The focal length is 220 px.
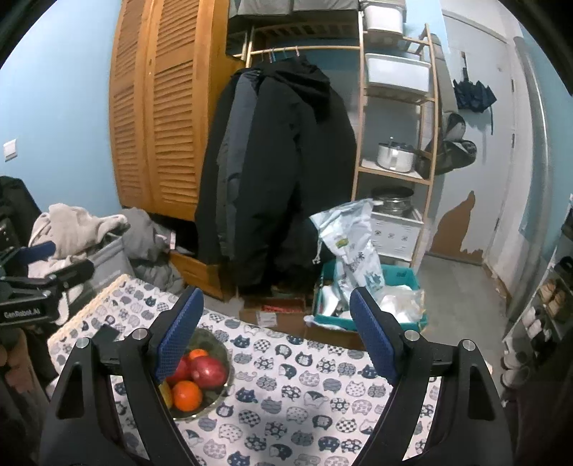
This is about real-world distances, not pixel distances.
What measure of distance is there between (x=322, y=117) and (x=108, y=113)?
1189 millimetres

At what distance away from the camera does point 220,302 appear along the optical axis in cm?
106.8

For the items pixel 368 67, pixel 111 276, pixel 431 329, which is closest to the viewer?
pixel 368 67

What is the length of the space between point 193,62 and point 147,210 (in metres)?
0.749

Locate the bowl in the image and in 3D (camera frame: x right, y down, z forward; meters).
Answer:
[222, 353], at (-0.121, 0.270, 0.429)

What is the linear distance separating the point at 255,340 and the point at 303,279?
1.112 feet

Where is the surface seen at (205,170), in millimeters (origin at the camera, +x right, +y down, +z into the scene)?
(-244, -210, 713)

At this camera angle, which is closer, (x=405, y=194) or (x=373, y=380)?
(x=373, y=380)

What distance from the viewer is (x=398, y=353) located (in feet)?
0.205

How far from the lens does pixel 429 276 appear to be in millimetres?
1246

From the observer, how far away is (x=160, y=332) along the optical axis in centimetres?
7.2

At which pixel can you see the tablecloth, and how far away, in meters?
(322, 394), 0.352 meters

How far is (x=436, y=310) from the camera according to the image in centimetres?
96.9

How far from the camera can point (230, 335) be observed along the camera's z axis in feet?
1.597

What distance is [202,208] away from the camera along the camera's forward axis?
750 millimetres

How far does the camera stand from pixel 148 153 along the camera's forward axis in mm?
847

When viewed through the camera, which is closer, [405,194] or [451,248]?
[405,194]

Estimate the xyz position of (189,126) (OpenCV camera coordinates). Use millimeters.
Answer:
(-328, -393, 716)

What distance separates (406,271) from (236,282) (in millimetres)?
627
